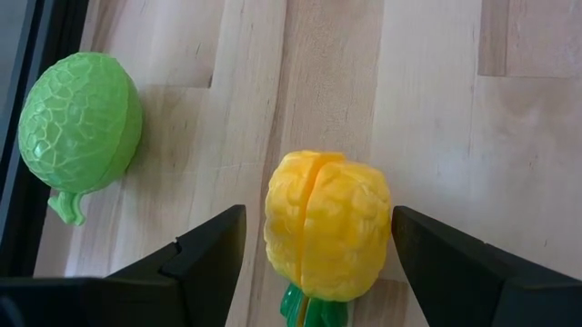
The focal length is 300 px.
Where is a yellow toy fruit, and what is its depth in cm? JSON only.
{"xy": [327, 225], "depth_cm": 9.8}
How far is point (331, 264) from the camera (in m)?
0.100
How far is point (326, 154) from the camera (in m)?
0.112
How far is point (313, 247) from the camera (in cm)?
9.9
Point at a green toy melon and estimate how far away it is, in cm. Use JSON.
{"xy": [80, 123], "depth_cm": 12.7}
